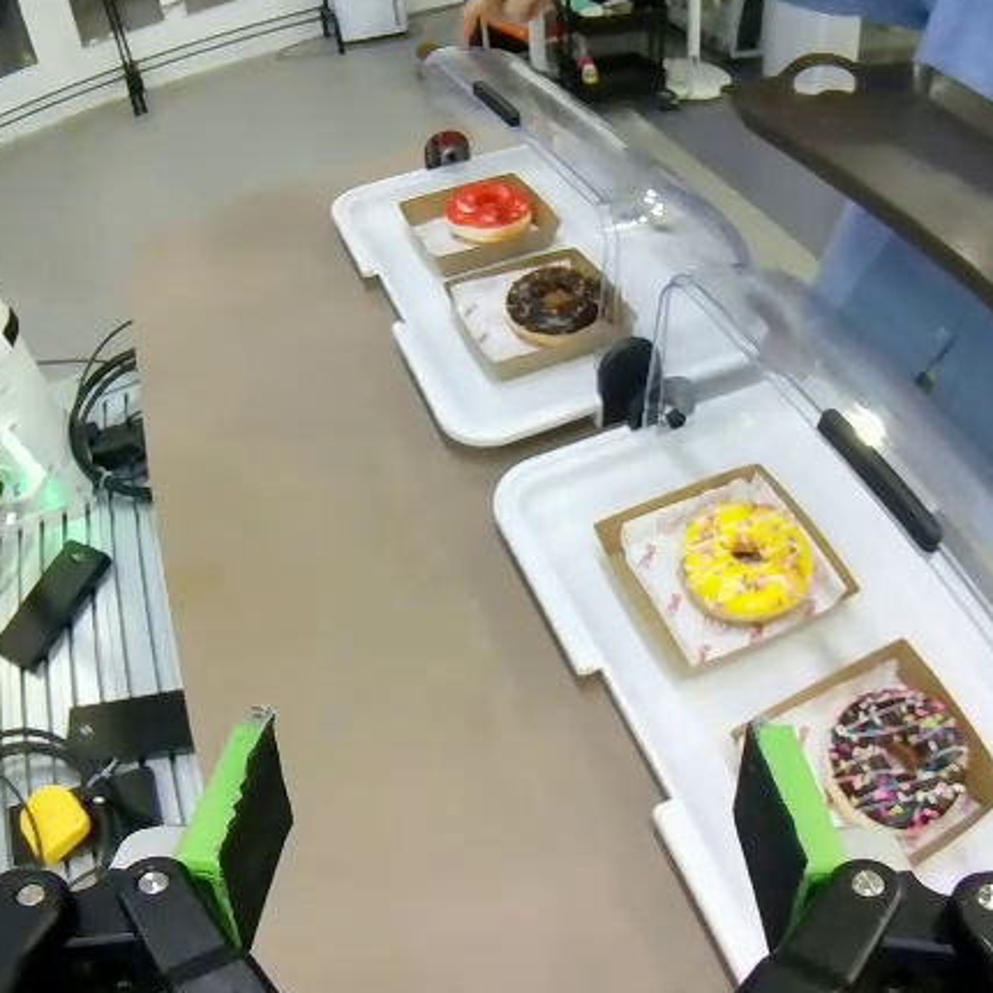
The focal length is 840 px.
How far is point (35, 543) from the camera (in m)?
0.863
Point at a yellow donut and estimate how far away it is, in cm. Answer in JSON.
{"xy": [744, 553], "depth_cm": 56.6}
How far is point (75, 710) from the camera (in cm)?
70.4
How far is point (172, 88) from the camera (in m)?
3.515
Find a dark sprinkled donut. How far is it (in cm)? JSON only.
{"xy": [897, 747], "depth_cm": 44.3}
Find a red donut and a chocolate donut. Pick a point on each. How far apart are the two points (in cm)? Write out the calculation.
Red donut: at (488, 211), depth ≈ 85.4 cm
Chocolate donut: at (553, 303), depth ≈ 74.8 cm
Difference across the image ≈ 13.9 cm
Depth difference = 85.4 - 74.8 = 10.6 cm
Straight-line distance = √(difference across the image² + depth difference²) = √(13.9² + 10.6²) = 17.5 cm
